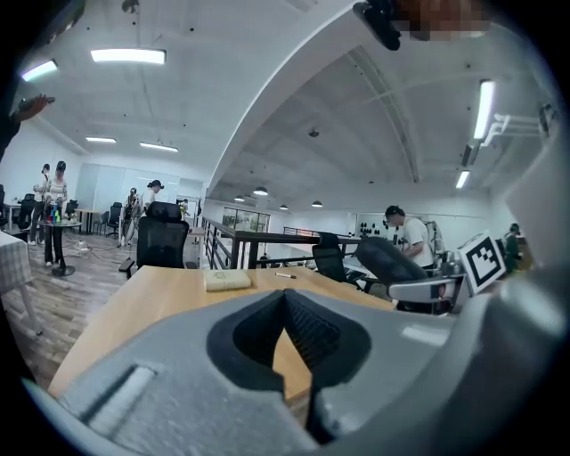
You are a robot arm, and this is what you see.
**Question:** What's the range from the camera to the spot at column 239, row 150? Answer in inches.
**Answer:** around 73.2 in

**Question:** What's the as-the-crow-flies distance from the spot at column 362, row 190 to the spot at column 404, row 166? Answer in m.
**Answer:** around 2.147 m

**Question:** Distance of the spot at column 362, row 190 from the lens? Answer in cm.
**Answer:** around 552.5 cm

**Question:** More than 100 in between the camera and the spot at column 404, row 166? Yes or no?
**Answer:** yes

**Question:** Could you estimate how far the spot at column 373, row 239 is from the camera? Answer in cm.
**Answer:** around 22.0 cm

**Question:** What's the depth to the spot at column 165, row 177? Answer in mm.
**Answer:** around 3558 mm

